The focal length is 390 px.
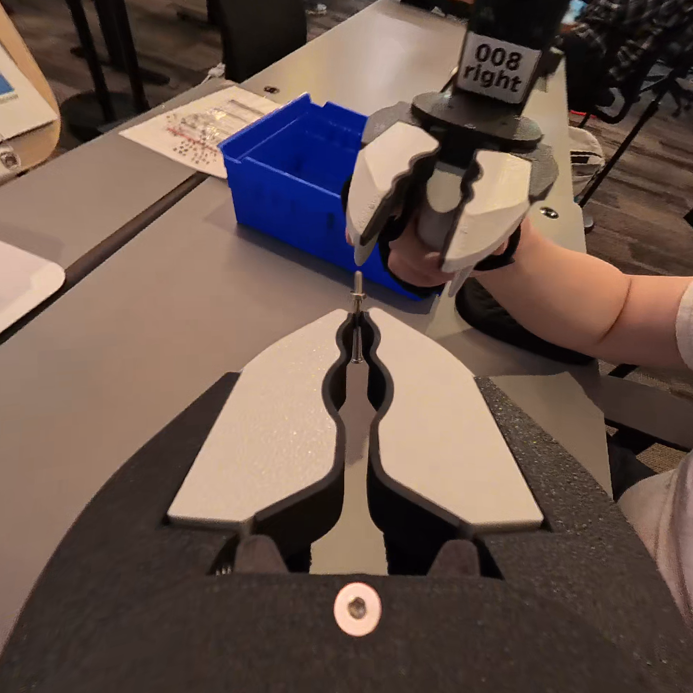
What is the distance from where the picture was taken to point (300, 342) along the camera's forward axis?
108 mm

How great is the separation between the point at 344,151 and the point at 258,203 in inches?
7.59

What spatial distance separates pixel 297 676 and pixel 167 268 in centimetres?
46.5

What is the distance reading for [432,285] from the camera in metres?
0.257

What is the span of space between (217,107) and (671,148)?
12.556 feet

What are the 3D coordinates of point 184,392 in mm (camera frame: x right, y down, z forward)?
(-146, 40, 362)

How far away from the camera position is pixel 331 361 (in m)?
0.101

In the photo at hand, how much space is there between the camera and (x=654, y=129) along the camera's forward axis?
314.4cm

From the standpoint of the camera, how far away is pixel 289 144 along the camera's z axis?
55.9cm

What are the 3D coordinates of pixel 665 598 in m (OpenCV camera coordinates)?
(0.045, 0.035, 0.054)

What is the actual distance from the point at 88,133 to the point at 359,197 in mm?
2153

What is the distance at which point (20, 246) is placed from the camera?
430 mm

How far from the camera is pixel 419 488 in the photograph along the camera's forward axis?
0.069 m

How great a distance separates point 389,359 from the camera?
102 mm

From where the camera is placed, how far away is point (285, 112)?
0.518 meters

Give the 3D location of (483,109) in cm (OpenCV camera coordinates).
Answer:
(7.7, -13.4, 21.0)

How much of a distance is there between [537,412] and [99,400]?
1.395 ft
